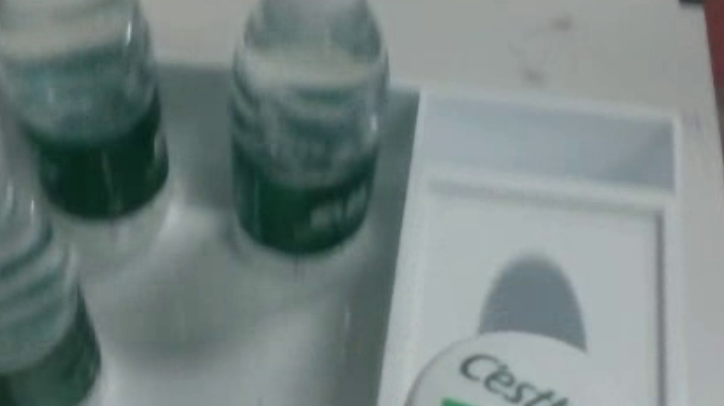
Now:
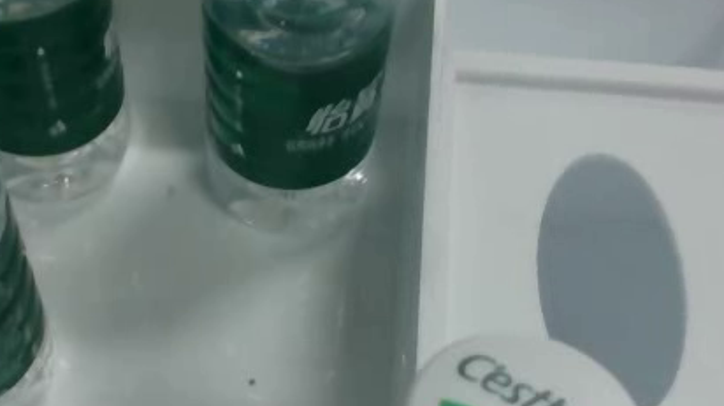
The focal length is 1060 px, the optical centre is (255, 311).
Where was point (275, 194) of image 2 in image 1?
[285, 255]
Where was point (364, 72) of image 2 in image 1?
[354, 179]
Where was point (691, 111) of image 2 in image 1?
[610, 218]
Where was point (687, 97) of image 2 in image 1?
[608, 207]
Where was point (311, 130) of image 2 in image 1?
[313, 218]
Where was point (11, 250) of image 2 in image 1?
[80, 318]
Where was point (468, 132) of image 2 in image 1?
[432, 230]
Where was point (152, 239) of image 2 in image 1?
[187, 285]
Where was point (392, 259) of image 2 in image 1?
[379, 309]
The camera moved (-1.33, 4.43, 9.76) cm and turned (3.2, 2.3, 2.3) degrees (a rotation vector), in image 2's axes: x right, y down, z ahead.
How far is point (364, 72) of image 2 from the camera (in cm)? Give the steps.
In image 1: (354, 179)
Lens distortion: small
With the camera's turn undone = (354, 179) rotated by (-3.2, -2.3, -2.3) degrees = (307, 236)
Disparity in y = 236 − 72 = 164 px
Pixels from centre = 236 − 311 = -75 px
Depth = (focal length × move down − pixels from centre × move ahead) ÷ disparity = (1060 × 4.43 − (-75) × 9.76) ÷ 164 = (4695.8 − (-732)) ÷ 164 = 5427.8 ÷ 164 = 33.1 cm
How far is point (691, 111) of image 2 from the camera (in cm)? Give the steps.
In image 1: (610, 218)
Lens distortion: small
With the camera's turn undone = (610, 218) rotated by (-3.2, -2.3, -2.3) degrees = (559, 265)
Disparity in y = 265 − 111 = 154 px
Pixels from centre = 265 − 311 = -46 px
Depth = (focal length × move down − pixels from centre × move ahead) ÷ disparity = (1060 × 4.43 − (-46) × 9.76) ÷ 154 = (4695.8 − (-448.96)) ÷ 154 = 5144.76 ÷ 154 = 33.4 cm
